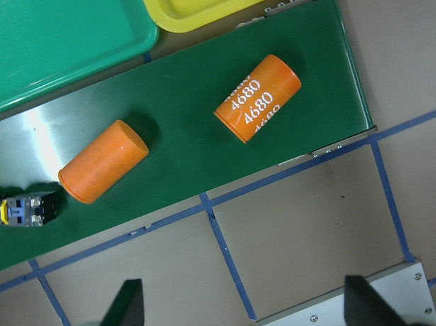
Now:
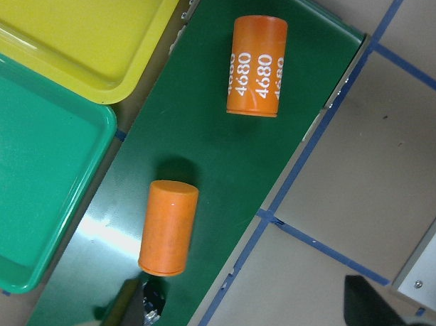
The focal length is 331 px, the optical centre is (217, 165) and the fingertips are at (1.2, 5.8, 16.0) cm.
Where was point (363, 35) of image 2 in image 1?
[373, 125]
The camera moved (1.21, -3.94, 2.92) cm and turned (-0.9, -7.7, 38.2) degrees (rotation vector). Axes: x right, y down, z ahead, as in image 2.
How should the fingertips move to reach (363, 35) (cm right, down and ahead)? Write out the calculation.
Same point in image 1: (373, 125)
Lens distortion: small
With the camera's turn undone = (373, 125) rotated by (0.9, 7.7, -38.2) degrees = (363, 8)
Parallax in y = 8 - 35 = -27 px
Pixels from centre = 8 - 165 = -157 px
Depth = (focal length · move down - pixels from centre · move ahead) / parallax = (331 · (-3.94) - (-157) · 2.92) / (-27) = (-1304.14 - (-458.44)) / (-27) = -845.7 / (-27) = 31.3 cm
Right of the camera ≈ 13.9 cm
Down from the camera ≈ -12.4 cm
Offset = (right, down, depth) - fingertips = (13.9, -12.4, 31.3) - (1.2, 5.8, 16.0) = (12.7, -18.2, 15.3) cm
If I closed now, would that point be between the fingertips? no
